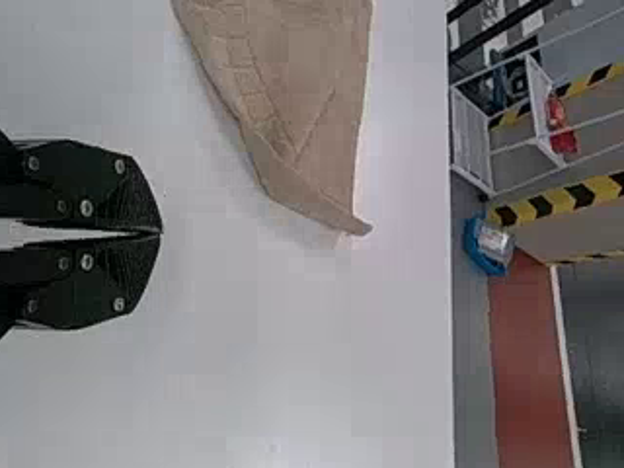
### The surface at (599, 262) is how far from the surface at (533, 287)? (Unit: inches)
57.8 in

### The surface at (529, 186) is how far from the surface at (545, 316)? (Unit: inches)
36.7 in

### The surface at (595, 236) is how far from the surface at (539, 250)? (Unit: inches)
12.7 in

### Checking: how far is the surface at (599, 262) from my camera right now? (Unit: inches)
144.2 in

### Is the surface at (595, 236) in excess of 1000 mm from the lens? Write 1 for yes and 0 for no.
1

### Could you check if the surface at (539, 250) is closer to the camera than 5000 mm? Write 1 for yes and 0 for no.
1

